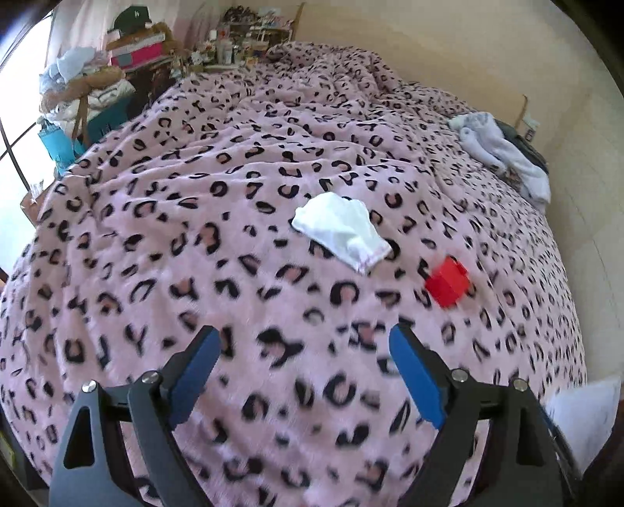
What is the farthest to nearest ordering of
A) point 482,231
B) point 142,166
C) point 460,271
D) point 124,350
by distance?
point 482,231 > point 142,166 > point 460,271 > point 124,350

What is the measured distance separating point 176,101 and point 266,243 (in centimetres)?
44.9

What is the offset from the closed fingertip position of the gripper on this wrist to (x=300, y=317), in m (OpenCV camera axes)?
(-0.006, 0.026, 0.124)

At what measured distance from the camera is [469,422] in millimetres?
45

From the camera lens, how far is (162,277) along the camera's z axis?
0.248 metres

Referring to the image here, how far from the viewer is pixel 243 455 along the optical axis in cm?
17.1

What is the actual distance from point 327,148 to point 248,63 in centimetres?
119.3

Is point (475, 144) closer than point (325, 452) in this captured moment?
No

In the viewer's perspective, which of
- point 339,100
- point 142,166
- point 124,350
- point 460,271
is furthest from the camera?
point 339,100

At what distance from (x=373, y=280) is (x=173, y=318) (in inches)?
9.47

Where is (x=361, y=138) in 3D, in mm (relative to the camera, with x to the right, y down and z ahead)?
(126, -277, 482)

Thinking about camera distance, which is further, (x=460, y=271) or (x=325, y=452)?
(x=460, y=271)

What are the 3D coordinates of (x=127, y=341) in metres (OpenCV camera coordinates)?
(-0.195, 0.088, 0.199)

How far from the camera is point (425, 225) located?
0.366m

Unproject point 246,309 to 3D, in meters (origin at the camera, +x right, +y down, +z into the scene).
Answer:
(-0.064, 0.052, 0.250)

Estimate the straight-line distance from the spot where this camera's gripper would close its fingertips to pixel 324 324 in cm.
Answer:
13.2

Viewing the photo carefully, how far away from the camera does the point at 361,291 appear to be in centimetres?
28.5

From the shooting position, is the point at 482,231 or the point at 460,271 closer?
the point at 460,271

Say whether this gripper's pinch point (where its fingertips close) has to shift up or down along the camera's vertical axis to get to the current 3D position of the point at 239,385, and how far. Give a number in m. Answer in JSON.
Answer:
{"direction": "down", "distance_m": 0.086}

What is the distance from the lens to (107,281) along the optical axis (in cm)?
22.4

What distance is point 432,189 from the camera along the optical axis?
0.416m

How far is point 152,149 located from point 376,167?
44.4 centimetres

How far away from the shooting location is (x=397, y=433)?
19.6 cm

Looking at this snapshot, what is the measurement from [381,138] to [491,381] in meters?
0.515

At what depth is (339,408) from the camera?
20.8 cm

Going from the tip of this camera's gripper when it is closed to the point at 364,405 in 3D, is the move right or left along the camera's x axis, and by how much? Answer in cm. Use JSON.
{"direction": "right", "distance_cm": 6.1}

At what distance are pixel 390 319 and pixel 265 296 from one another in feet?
0.483
